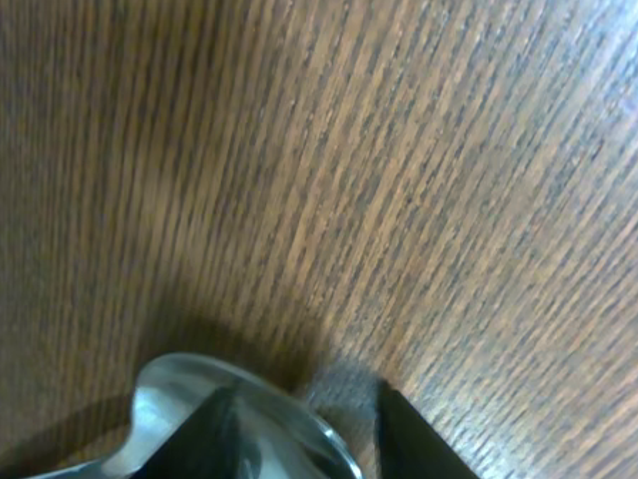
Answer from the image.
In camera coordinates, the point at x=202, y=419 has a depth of 7.6 centimetres.
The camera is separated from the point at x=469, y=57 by 6.9 centimetres.
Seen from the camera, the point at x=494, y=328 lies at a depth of 8.7 centimetres.
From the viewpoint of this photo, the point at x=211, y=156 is 8.3 centimetres away.
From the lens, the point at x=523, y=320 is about 8.5 centimetres away.
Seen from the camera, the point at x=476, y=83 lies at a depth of 7.1 centimetres.
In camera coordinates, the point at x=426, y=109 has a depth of 7.4 centimetres.
